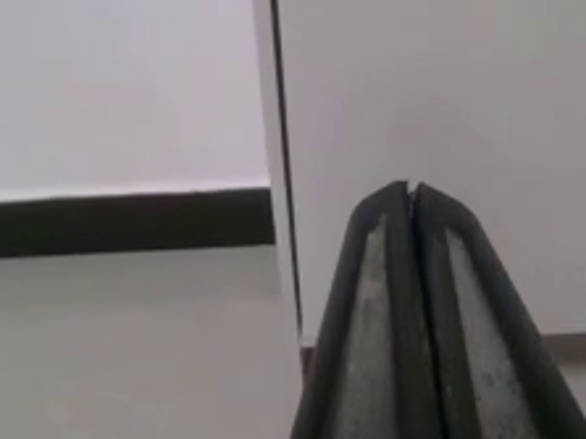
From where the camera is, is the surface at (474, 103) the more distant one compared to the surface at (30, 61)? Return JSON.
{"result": false}
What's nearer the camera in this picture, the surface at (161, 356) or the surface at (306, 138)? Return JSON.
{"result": "surface at (306, 138)"}
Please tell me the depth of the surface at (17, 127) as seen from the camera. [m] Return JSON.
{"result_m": 0.879}
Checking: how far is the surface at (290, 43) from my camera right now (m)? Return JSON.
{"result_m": 0.511}
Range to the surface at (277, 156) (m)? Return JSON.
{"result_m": 0.559}
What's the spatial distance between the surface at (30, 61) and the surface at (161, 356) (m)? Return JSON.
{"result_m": 0.311}
